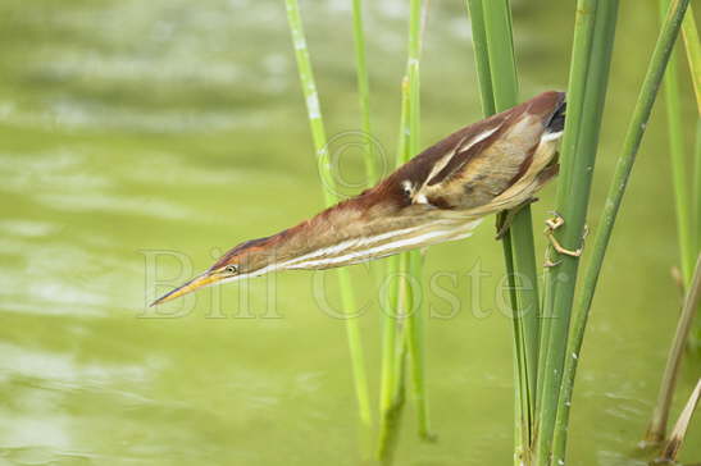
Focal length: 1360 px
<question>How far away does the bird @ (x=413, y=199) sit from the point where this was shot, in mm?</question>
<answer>Approx. 920 millimetres.</answer>
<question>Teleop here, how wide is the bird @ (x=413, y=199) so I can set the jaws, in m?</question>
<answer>Approx. 0.056 metres.</answer>
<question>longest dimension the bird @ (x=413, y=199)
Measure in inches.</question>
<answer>Approx. 11.8 inches.</answer>
